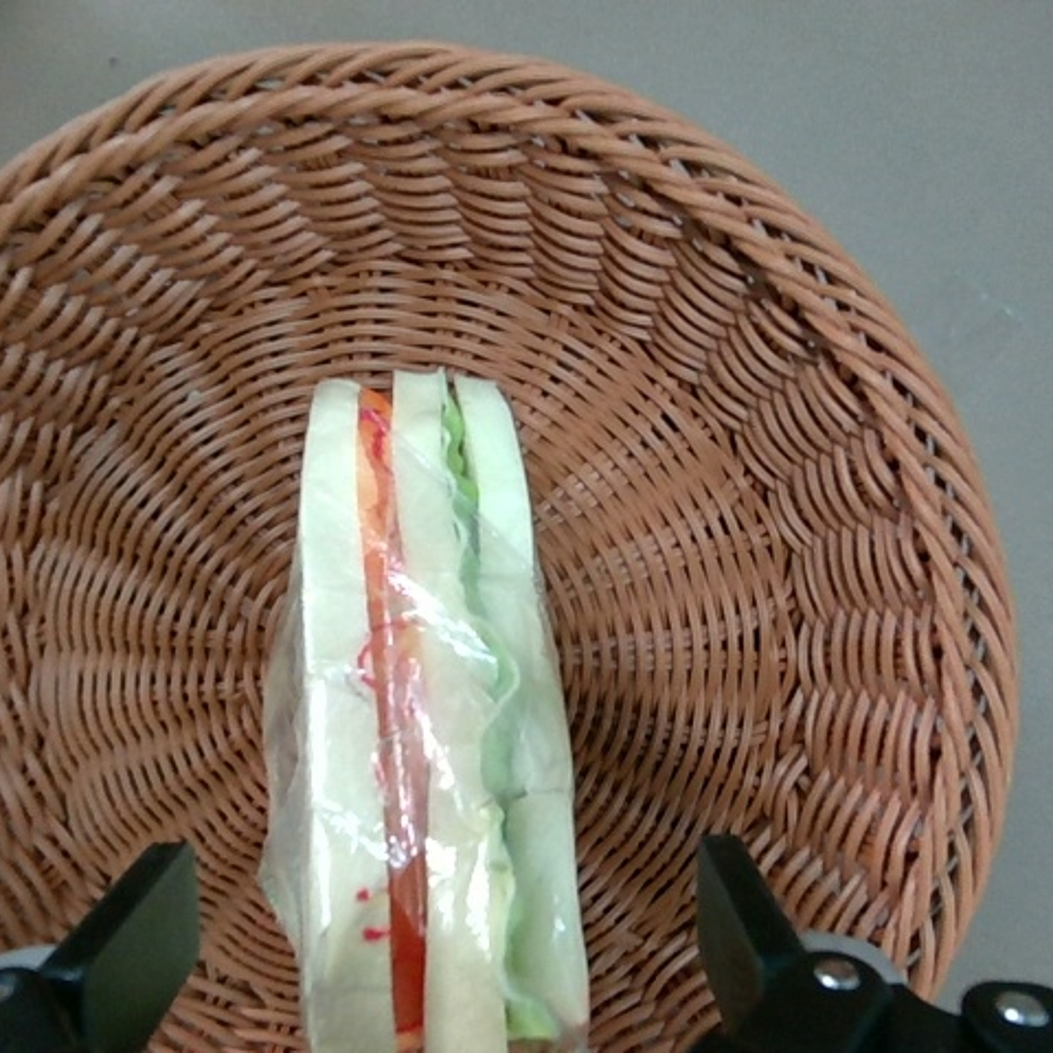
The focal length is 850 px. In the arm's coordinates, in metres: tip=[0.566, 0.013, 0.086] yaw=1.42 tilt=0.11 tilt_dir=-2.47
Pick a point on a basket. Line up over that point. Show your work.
Basket: at (47, 503)
Spot straight below the gripper: (441, 811)
Gap right in the picture ~ -0.127 m
Gap up in the picture ~ 0.057 m
Picture right, in the arm's axes = (cos(yaw), sin(yaw)) = (cos(1.42), sin(1.42)) = (0.150, 0.989)
Picture up, in the arm's axes = (-sin(yaw), cos(yaw)) = (-0.989, 0.150)
Move = gap right * picture right + gap up * picture up = -0.127 * (0.150, 0.989) + 0.057 * (-0.989, 0.150) = (-0.075, -0.117) m
New position = tip + move = (0.566, 0.013) + (-0.075, -0.117) = (0.491, -0.104) m
Length of the move = sqrt((-0.075)**2 + (-0.117)**2) = 0.139 m
Already lined up (within 0.02 m)? 0.139 >= 0.02, so no
